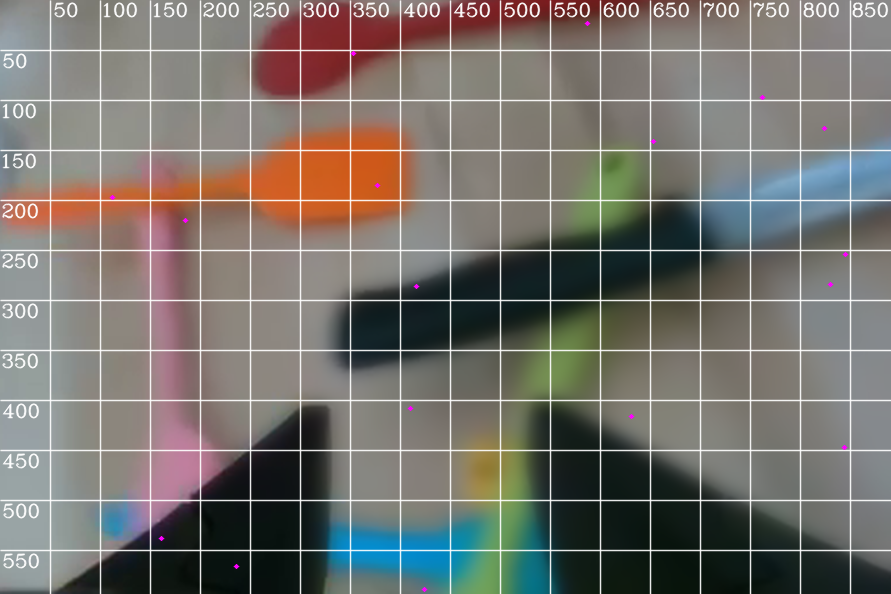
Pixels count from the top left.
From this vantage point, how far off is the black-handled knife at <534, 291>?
18.6 cm

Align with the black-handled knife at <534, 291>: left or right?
Right

